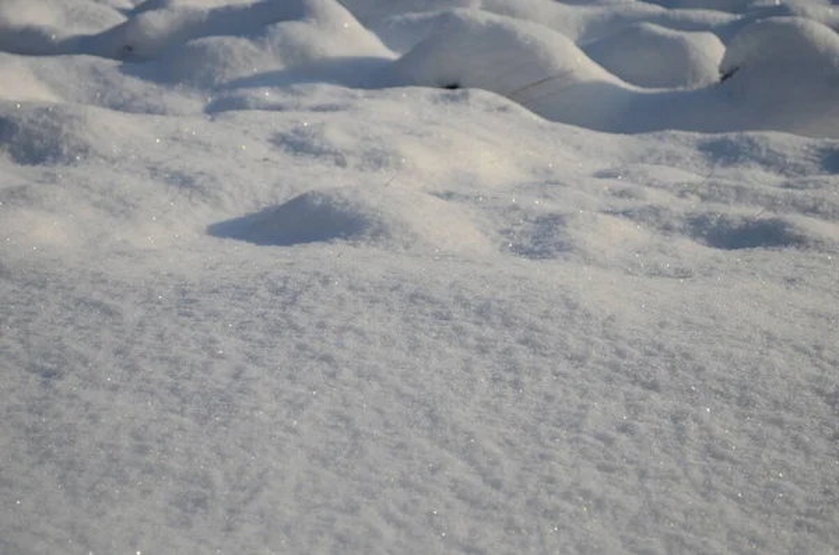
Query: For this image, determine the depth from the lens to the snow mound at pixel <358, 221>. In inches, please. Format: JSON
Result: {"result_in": 60.3}
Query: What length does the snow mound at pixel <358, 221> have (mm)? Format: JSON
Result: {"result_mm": 350}
